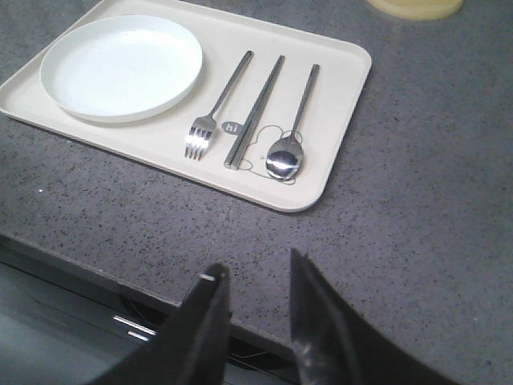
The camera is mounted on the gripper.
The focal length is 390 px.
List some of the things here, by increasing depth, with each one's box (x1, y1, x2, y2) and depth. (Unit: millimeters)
metal spoon: [265, 64, 320, 181]; 395 mm
metal chopsticks: [224, 55, 285, 170]; 399 mm
metal fork: [184, 51, 253, 160]; 409 mm
white plate: [40, 15, 202, 123]; 480 mm
beige tray: [0, 0, 371, 212]; 522 mm

